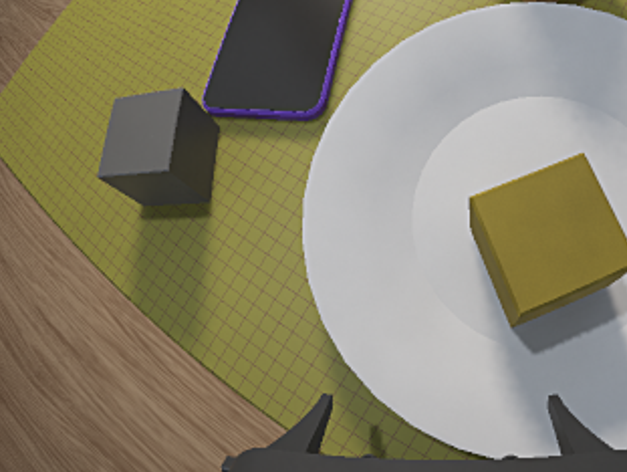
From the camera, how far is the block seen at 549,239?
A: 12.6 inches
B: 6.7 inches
B
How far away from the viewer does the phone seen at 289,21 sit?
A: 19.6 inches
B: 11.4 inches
B
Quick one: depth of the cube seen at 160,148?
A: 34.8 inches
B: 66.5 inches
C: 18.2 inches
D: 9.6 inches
D
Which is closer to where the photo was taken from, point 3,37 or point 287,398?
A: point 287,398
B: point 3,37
A
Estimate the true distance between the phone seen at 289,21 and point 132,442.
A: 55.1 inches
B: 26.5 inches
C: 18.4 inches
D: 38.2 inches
D
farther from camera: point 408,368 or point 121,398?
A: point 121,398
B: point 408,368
A
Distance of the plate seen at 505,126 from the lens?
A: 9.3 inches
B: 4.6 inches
A
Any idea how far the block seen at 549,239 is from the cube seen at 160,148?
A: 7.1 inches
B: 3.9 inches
A
